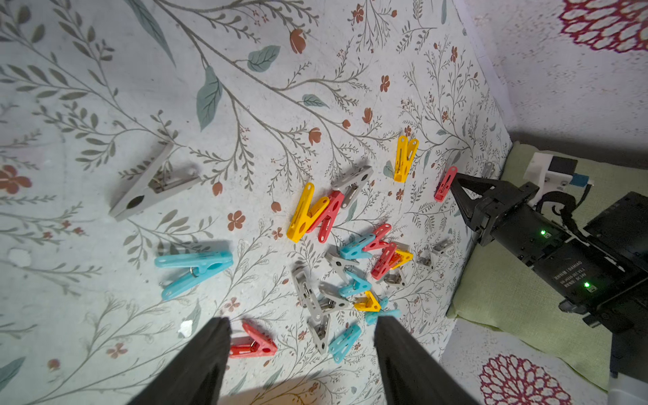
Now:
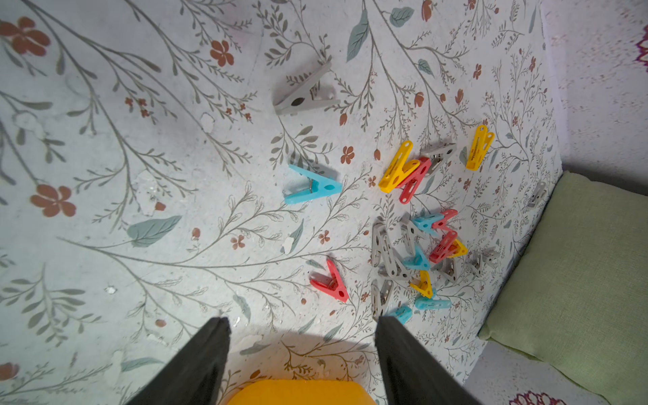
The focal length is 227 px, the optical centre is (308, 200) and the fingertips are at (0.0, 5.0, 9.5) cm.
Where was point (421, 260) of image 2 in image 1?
[359, 283]
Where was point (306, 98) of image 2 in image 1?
[146, 194]
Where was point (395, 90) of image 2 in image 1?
[280, 137]
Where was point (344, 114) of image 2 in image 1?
[217, 183]
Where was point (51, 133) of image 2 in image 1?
out of view
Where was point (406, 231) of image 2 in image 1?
[332, 265]
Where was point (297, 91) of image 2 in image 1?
[134, 187]
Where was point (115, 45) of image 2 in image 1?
out of view
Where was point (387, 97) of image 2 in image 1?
[271, 146]
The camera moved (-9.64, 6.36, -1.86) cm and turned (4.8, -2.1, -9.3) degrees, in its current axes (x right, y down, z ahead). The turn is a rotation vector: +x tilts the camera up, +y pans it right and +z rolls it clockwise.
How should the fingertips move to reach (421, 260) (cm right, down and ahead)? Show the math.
Match in image 1: (359, 283)
Lens distortion: small
Without the rotation = (359, 283) rotated by (-4.8, 2.1, 9.3) degrees = (353, 314)
Shift in x = 353 - 421 = -68 px
Pixels from centre = 353 - 308 = 45 px
Depth = (focal length × move right - pixels from centre × move ahead) / shift = (227 × (-9.64) - 45 × (-1.86)) / (-68) = (-2188.28 - (-83.7)) / (-68) = -2104.58 / (-68) = 30.9 cm
Right of the camera ≈ 15.5 cm
Down from the camera ≈ 7.6 cm
Offset = (right, down, depth) - fingertips = (15.5, 7.6, 30.9) - (0.0, 5.0, 9.5) = (15.5, 2.6, 21.4) cm
Would closing now pinch that exact spot? no
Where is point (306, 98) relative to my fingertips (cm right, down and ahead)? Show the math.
Match in image 1: (146, 194)
Lens distortion: small
Without the rotation = (146, 194) rotated by (-4.8, 2.1, 9.3) degrees = (160, 188)
Shift in x = 160 - 306 = -146 px
Pixels from centre = 160 - 308 = -148 px
Depth = (focal length × move right - pixels from centre × move ahead) / shift = (227 × (-9.64) - (-148) × (-1.86)) / (-146) = (-2188.28 - 275.28) / (-146) = -2463.56 / (-146) = 16.9 cm
Right of the camera ≈ -0.1 cm
Down from the camera ≈ -7.1 cm
Offset = (right, down, depth) - fingertips = (-0.1, -7.1, 16.9) - (0.0, 5.0, 9.5) = (-0.1, -12.1, 7.4) cm
Would closing now pinch that exact spot? no
